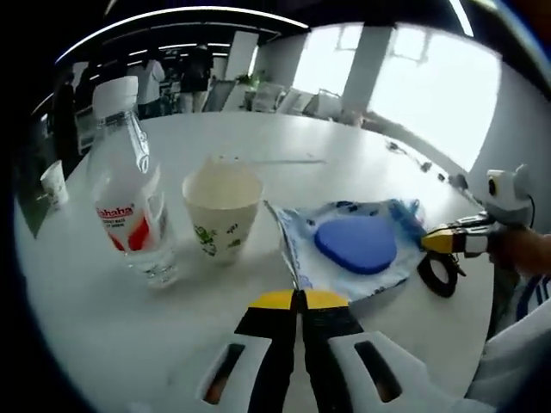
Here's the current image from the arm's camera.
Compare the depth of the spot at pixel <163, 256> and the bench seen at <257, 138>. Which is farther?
bench seen at <257, 138>
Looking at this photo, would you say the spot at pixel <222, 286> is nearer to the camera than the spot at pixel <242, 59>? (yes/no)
Yes.
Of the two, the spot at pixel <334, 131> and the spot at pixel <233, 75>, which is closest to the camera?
spot at pixel <334, 131>
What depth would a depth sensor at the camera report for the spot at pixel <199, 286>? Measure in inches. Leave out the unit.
6.0
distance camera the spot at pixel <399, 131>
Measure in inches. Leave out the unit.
77.6
